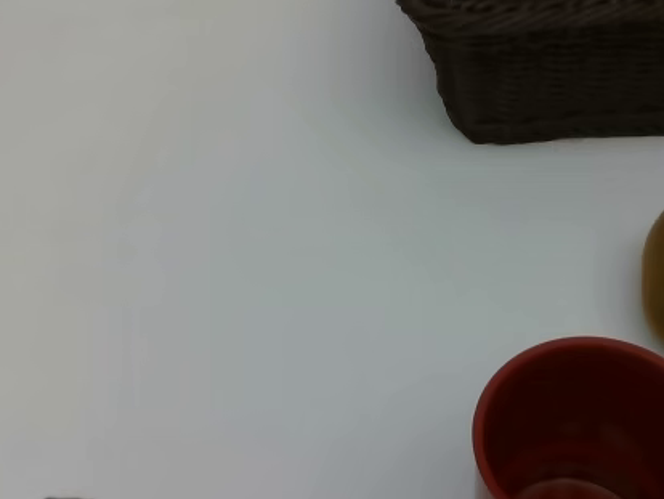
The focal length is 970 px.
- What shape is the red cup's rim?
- round
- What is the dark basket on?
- The dark basket is on a white surface.
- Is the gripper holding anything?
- No, the gripper isn't seen holding anything.
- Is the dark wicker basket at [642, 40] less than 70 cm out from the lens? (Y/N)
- Y
